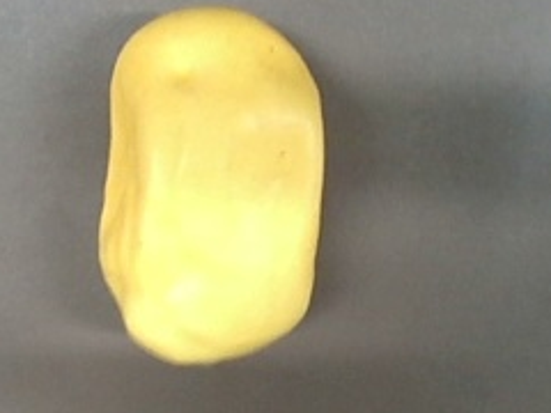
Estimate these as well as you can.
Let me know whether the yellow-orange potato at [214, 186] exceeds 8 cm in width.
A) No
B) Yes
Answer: A) No
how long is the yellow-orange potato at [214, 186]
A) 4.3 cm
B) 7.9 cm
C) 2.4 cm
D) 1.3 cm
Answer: B) 7.9 cm
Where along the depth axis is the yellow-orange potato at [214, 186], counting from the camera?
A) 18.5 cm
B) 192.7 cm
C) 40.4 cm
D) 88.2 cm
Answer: A) 18.5 cm
